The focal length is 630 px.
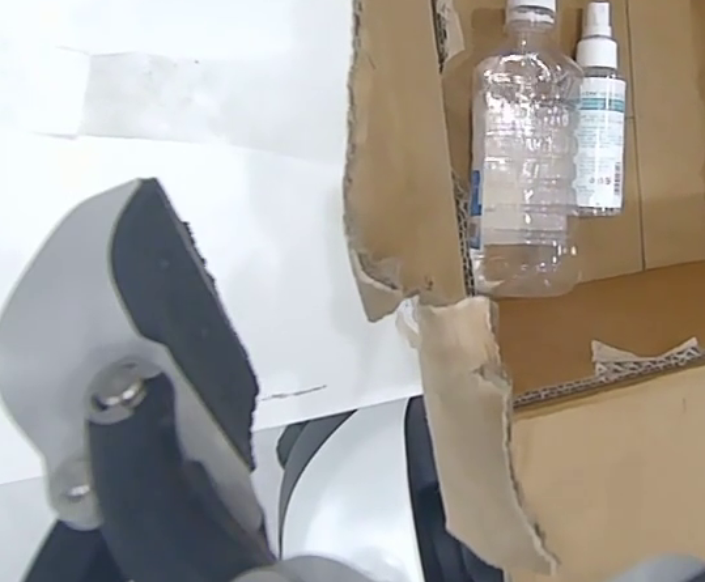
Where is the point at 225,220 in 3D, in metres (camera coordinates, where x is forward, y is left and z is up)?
(0.383, 0.072, 0.041)

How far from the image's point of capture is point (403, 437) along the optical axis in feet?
2.472

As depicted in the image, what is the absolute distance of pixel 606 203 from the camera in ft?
1.190

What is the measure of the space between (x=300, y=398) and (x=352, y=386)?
0.032 m

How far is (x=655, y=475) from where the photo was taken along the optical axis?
256 mm

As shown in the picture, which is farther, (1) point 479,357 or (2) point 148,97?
(2) point 148,97

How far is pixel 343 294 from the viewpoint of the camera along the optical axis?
400 millimetres

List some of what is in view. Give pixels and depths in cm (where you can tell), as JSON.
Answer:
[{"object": "clear plastic bottle", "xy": [526, 147]}, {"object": "small white spray bottle", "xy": [598, 119], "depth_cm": 35.2}]

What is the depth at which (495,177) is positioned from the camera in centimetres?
34.6

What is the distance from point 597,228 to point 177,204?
10.45 inches

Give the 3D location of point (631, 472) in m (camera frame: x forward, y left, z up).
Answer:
(0.256, -0.116, -0.078)

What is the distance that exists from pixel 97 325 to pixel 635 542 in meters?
0.243

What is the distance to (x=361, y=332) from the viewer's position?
405 millimetres

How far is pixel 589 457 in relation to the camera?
0.256 m

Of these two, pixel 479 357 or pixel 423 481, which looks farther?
pixel 423 481

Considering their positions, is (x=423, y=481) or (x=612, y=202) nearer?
(x=612, y=202)

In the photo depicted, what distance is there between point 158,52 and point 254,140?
6.9cm

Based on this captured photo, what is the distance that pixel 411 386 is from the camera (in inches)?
16.41
